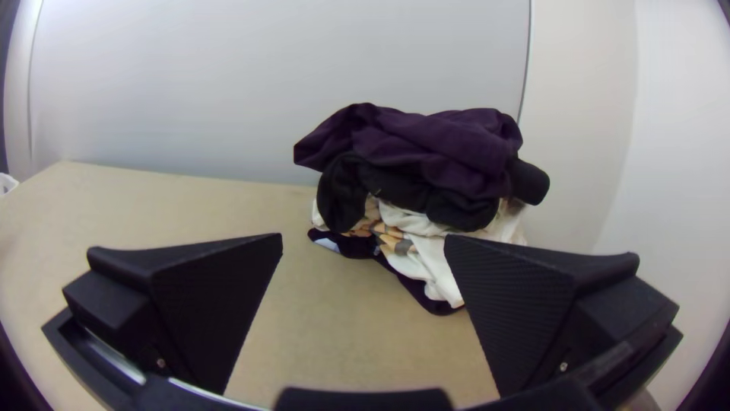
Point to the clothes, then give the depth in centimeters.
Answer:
(426, 167), 23.6 centimeters

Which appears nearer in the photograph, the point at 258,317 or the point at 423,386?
the point at 423,386

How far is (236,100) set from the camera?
523 millimetres

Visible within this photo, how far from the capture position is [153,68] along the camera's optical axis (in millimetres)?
446

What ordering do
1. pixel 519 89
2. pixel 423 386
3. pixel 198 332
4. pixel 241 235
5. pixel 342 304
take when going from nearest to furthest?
pixel 198 332
pixel 423 386
pixel 342 304
pixel 241 235
pixel 519 89

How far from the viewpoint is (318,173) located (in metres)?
0.607

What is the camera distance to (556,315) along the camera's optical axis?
0.041m

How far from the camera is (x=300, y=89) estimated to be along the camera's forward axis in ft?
1.786

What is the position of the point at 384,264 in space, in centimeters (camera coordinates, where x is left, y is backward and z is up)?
(-2.5, -32.9, -11.8)

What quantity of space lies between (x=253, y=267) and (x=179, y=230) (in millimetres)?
347

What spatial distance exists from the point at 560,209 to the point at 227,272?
1049mm

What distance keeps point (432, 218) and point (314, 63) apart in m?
0.440

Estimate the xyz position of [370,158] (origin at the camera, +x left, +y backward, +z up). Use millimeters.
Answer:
(-5, -256, 16)

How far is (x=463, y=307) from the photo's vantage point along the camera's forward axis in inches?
10.27

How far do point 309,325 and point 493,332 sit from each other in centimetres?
20.8

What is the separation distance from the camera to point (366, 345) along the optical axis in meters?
0.208

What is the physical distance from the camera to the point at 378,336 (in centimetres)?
21.9

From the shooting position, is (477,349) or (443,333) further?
(443,333)
